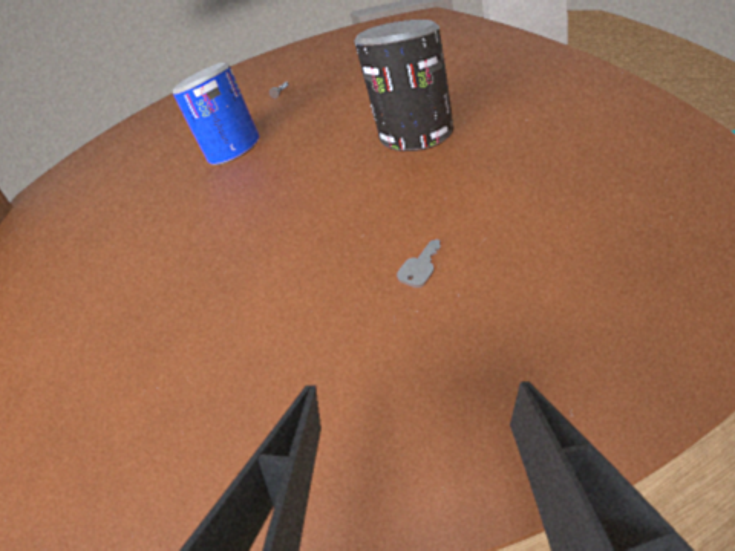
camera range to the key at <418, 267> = 22.5 cm
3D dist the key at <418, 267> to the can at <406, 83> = 15.7 cm
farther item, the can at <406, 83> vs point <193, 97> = point <193, 97>
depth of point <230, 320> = 23.7 cm
